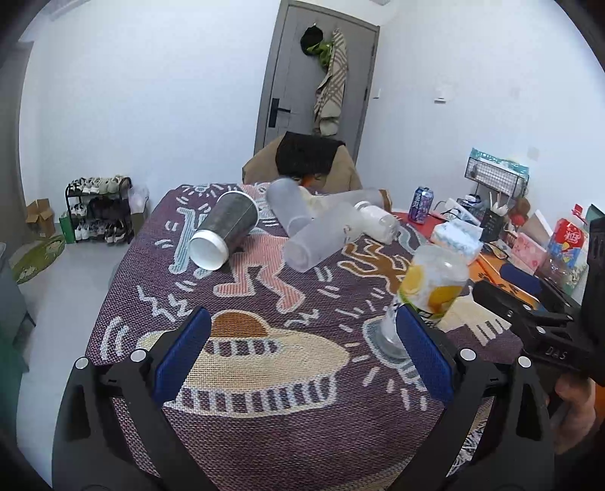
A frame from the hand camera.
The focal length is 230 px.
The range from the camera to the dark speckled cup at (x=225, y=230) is 33.4 cm.
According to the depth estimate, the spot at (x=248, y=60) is 131.4 cm from the camera.
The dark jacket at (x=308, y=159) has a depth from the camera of 109.0 cm.
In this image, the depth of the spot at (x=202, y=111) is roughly 142.6 cm.
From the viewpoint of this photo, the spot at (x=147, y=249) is 32.0 cm away.
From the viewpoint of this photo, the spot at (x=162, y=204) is 46.3 cm away.
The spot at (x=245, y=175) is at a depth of 114.8 cm.
